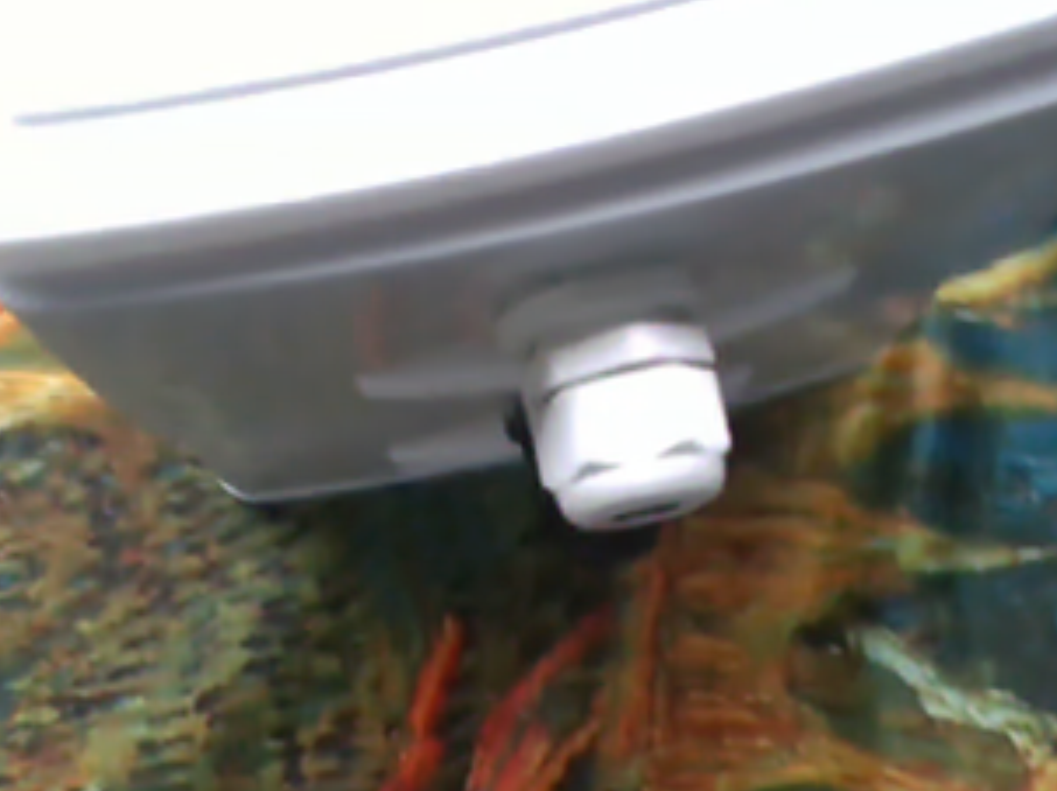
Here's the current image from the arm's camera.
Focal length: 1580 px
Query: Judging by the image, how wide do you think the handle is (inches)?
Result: 1.1 in
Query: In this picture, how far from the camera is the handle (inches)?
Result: 8.9 in
